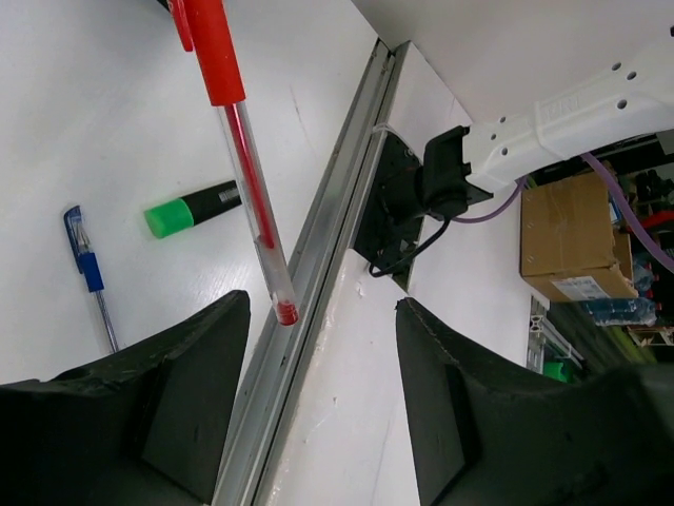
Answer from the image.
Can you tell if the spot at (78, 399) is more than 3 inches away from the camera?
no

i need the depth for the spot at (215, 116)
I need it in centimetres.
It's about 40.6 centimetres away.

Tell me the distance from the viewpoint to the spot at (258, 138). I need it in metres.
0.439 metres.

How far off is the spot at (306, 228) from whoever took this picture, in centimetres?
About 47.1 centimetres.

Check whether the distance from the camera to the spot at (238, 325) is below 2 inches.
no

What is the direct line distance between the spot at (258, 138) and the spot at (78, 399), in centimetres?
That's roughly 41.4 centimetres.

